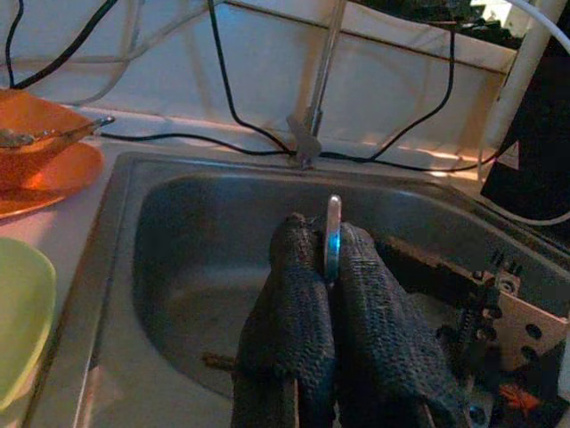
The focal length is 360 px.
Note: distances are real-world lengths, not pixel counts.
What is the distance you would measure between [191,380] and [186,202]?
29.6 cm

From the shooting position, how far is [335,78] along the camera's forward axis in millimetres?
559

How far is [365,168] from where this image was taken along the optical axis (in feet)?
2.011

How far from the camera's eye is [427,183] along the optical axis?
0.616 m

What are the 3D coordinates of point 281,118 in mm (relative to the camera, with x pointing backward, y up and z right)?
(-557, 150, -7)

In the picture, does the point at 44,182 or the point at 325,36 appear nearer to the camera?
the point at 44,182

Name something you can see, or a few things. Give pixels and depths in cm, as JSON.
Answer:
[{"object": "metal spoon", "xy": [331, 235], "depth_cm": 7.9}]

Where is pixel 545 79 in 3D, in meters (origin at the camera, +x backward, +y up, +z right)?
(-0.496, 0.189, 0.366)

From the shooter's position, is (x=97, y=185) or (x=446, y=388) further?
(x=97, y=185)

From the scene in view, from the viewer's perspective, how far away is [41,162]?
0.304 metres

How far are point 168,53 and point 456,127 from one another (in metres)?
0.527

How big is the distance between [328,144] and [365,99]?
0.095 metres

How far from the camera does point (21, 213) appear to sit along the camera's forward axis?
0.964ft

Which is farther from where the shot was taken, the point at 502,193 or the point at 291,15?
the point at 502,193

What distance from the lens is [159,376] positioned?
0.179m

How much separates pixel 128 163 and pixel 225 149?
157 mm

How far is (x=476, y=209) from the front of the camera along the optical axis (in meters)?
0.554

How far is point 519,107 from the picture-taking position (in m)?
0.529
